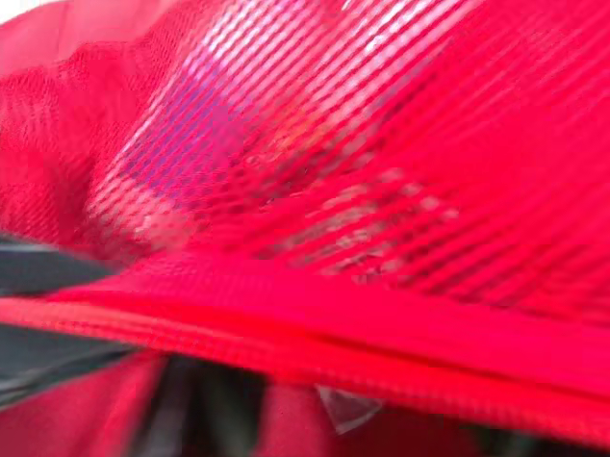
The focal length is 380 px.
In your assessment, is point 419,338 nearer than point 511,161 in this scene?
Yes

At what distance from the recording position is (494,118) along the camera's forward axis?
0.360ft

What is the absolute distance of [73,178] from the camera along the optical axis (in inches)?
5.41

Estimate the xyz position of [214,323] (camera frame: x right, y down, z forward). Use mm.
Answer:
(-18, 18, 72)

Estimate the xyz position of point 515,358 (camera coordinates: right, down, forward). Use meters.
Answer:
(0.041, 0.025, 0.072)

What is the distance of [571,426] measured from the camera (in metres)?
0.071

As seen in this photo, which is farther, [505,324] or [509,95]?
[509,95]

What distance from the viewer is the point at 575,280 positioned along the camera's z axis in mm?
89

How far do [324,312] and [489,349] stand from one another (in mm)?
33

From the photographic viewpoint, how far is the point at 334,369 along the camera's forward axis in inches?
2.79

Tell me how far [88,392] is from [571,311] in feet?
0.372

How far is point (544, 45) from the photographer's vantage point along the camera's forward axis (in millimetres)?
100

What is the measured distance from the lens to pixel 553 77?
99mm

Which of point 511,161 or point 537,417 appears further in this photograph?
point 511,161

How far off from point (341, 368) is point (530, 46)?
3.84 inches

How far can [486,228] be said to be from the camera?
0.092m

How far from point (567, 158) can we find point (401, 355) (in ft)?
0.265

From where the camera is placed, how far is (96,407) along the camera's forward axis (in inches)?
3.31

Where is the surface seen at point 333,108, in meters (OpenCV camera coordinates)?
(0.008, -0.034, 0.106)

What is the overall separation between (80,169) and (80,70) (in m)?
0.047
